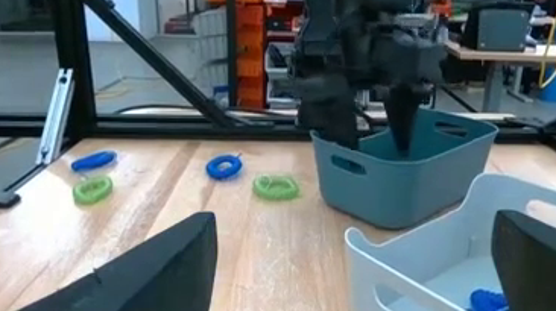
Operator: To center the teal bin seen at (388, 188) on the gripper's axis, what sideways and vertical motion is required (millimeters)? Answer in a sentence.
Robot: Move the gripper 70 millimeters to the right and 149 millimeters down.
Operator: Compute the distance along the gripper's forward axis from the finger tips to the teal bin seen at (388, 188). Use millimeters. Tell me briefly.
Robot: 332 millimeters or so.
